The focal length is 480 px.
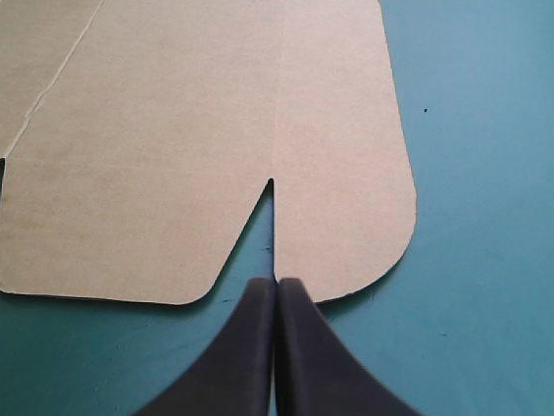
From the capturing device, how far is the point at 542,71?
17.65 inches

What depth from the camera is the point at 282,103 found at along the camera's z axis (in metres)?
0.40

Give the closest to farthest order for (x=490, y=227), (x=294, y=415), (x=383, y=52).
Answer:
(x=294, y=415), (x=490, y=227), (x=383, y=52)

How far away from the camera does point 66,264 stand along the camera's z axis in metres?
0.28

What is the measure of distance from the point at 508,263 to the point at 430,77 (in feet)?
0.64

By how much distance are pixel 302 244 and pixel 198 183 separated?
0.08 m

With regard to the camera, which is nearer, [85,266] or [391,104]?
[85,266]

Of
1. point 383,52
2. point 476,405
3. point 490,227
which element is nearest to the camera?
point 476,405

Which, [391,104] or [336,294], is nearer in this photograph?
[336,294]

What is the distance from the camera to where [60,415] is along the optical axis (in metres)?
0.23

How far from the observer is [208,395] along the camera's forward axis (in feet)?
0.23

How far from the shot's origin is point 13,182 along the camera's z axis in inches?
12.35

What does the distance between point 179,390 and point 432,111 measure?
0.38 m

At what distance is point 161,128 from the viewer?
361mm

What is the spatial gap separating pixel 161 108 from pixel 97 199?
0.326 ft

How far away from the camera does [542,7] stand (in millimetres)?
527

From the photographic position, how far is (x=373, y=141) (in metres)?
0.37

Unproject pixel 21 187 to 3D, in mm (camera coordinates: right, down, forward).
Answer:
(-165, -13, 312)

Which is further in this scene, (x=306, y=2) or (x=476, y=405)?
(x=306, y=2)

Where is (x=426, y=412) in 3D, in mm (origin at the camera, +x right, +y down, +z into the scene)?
(74, 101, 248)

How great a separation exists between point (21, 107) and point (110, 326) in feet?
0.66

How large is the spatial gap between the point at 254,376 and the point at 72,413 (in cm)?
19.4

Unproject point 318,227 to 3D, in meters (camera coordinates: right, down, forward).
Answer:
(0.027, 0.012, 0.315)
